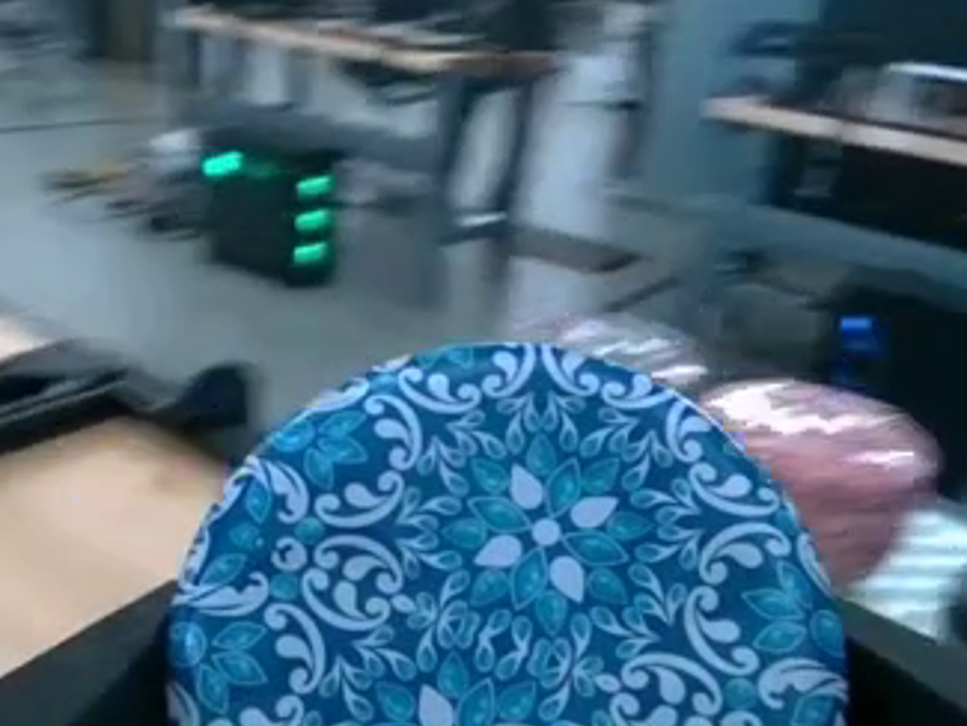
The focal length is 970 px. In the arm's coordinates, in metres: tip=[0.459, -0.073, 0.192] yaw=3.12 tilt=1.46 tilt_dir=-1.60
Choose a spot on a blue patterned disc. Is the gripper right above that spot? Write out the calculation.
Blue patterned disc: at (510, 632)
Going straight down, the gripper lands at: (502, 624)
Error right in the picture ≈ -0.003 m
Error up in the picture ≈ -0.018 m
Picture right, in the arm's axes = (cos(yaw), sin(yaw)) = (cos(3.12), sin(3.12)) = (-1.000, 0.022)
Picture up, in the arm's axes = (-sin(yaw), cos(yaw)) = (-0.022, -1.000)
Move = error right × picture right + error up × picture up = -0.003 × (-1.000, 0.022) + (-0.018) × (-0.022, -1.000) = (0.003, 0.018) m
New position = tip + move = (0.459, -0.073) + (0.003, 0.018) = (0.462, -0.055) m
Length of the move = √(0.003² + 0.018²) = 0.018 m
Lined up (within 0.02 m)? 0.018 < 0.02, so yes
